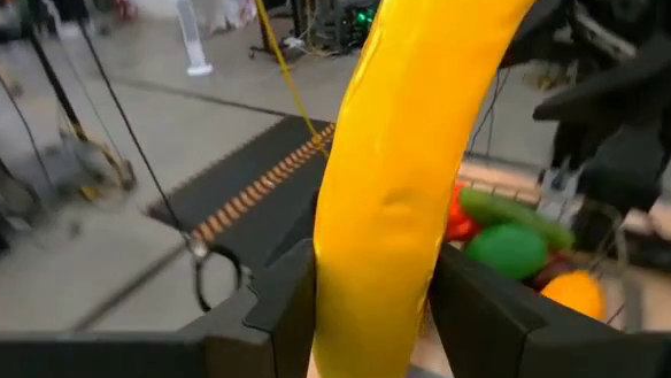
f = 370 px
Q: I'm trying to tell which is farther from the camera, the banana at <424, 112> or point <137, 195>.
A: point <137, 195>
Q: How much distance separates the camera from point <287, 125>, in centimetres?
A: 298.9
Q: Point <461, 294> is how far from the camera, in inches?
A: 3.1
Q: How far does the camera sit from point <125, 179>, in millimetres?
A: 2376
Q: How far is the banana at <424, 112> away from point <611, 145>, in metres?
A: 0.549
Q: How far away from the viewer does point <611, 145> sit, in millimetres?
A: 496
